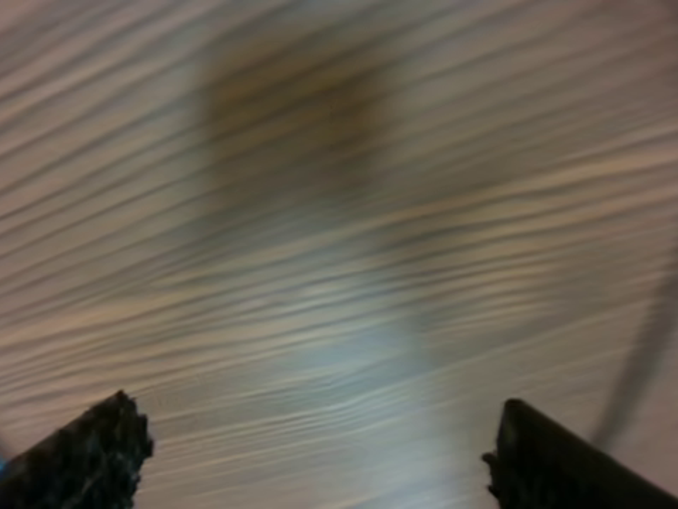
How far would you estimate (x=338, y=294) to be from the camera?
20.5 cm

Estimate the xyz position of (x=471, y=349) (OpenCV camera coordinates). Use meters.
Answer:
(0.064, 0.046, 0.224)

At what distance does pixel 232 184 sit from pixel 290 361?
9.0cm

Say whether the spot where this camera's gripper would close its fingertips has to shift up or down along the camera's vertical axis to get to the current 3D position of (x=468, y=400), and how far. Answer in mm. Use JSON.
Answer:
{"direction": "down", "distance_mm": 41}

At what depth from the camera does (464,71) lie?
0.17 metres

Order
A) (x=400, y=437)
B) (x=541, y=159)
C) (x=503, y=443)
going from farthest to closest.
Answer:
(x=400, y=437) → (x=541, y=159) → (x=503, y=443)

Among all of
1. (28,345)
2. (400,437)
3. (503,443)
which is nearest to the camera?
(503,443)

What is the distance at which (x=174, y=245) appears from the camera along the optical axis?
0.622 ft

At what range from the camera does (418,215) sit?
19.2 cm

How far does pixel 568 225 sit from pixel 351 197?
95 millimetres

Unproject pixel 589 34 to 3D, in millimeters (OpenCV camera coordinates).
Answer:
(90, -79, 166)

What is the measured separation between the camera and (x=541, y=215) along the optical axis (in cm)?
19.6

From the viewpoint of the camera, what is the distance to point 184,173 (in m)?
0.18

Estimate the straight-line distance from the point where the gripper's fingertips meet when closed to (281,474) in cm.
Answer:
18.2

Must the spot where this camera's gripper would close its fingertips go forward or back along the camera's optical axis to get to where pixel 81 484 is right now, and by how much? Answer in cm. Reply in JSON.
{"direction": "back", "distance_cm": 2.5}

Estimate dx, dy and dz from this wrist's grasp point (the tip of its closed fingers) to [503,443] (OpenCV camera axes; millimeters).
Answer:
(37, 4, 0)

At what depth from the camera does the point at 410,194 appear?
187 millimetres

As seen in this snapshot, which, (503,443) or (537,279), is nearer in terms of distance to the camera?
(503,443)

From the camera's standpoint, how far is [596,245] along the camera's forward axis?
0.669 feet

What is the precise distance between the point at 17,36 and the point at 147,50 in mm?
44

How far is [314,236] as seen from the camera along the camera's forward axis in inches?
7.58

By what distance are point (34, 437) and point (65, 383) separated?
42mm

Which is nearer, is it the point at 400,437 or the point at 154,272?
the point at 154,272

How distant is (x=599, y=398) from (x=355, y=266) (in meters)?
0.15

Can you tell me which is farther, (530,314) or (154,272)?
(530,314)

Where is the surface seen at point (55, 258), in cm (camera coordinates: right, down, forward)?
(-11.9, 0.1, 18.8)

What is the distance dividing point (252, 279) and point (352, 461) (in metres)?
0.12
